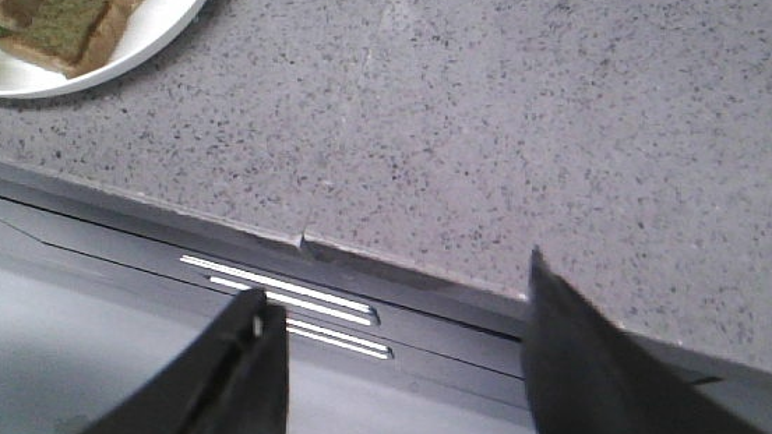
- the bread at [74, 34] vertical offset from gripper line, end-effector frame: up 0.007 metres
- the bread at [74, 34] distance along gripper axis: 0.214 metres
